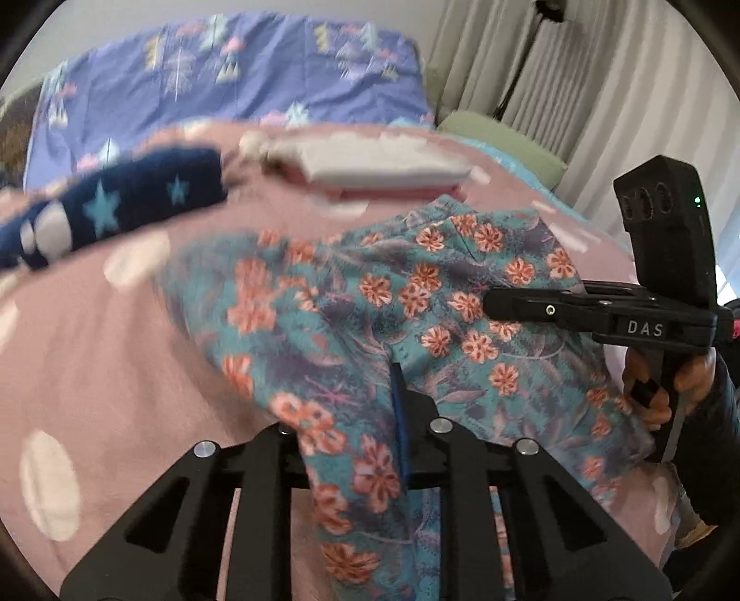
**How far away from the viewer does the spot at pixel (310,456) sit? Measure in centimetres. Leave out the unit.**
7.1

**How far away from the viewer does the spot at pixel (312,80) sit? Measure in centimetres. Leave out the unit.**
72.5

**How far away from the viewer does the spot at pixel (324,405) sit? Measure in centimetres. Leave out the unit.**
8.4

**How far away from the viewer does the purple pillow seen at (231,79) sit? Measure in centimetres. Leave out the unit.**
59.0

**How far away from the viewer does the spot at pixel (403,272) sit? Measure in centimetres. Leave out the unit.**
16.3

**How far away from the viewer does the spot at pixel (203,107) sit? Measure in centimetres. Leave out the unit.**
58.0

